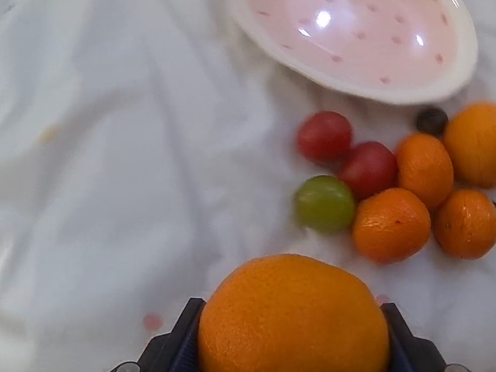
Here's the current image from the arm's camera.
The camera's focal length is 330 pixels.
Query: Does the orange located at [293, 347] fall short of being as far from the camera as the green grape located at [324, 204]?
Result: yes
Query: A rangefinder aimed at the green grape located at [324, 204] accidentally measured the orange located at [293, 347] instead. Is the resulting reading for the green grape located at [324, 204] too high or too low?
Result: too low
